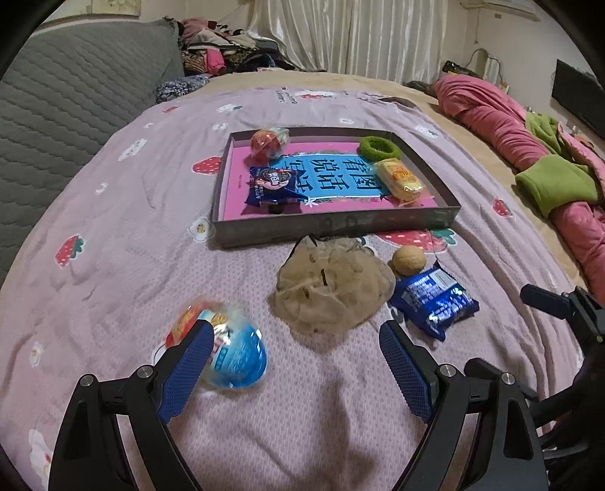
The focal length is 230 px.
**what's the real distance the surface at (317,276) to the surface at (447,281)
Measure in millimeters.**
122 millimeters

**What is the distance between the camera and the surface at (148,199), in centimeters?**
27.5 centimeters

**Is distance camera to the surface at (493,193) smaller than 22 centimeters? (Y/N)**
N

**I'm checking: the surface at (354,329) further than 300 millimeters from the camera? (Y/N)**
N

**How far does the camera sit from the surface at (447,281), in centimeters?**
18.1 centimeters

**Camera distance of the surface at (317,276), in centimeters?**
17.4 centimeters

